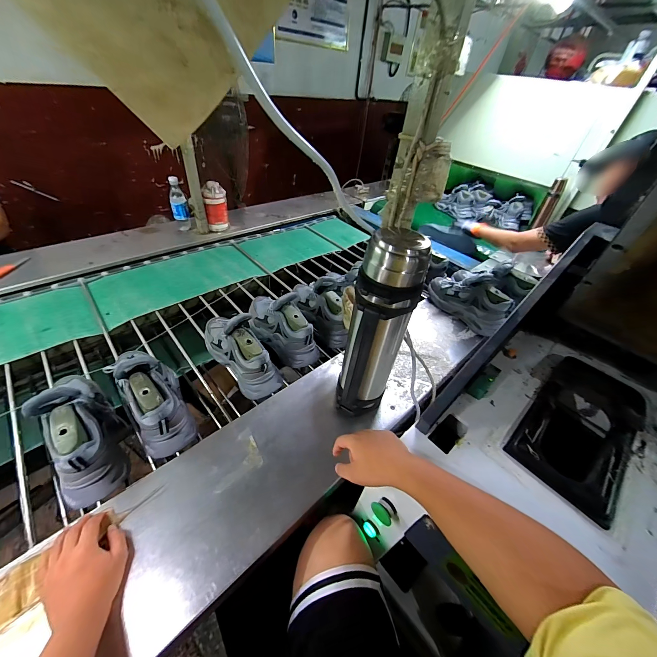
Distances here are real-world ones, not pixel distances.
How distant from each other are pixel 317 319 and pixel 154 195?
2108mm

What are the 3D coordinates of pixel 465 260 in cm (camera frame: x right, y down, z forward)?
(61.2, -30.5, 127.2)

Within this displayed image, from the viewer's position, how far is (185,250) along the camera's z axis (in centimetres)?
116.7

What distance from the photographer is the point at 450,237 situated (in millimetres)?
1454

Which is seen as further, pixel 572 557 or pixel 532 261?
pixel 532 261

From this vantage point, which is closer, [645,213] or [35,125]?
[645,213]

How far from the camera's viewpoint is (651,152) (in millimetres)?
317

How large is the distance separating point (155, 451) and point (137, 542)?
5.89 inches

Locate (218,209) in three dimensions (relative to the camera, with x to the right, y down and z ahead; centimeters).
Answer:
(-46.0, -49.6, 118.3)

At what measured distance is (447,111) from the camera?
1749mm

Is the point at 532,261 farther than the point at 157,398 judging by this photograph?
Yes

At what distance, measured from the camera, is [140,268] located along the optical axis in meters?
1.051

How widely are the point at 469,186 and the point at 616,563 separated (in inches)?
74.93

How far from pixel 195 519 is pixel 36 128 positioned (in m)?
2.392

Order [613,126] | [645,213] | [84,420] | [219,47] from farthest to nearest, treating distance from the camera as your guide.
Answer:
[613,126]
[84,420]
[645,213]
[219,47]

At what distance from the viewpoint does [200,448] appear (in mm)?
563

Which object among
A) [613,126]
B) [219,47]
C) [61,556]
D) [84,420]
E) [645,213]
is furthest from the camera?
[613,126]

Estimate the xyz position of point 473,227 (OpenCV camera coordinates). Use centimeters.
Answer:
(69.1, -48.3, 135.4)

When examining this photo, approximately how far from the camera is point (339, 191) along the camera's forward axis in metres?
0.362

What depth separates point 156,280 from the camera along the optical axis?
1.027m

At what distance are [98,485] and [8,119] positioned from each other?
223.5cm

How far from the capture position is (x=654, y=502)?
1.416ft

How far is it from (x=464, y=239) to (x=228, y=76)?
144.0cm
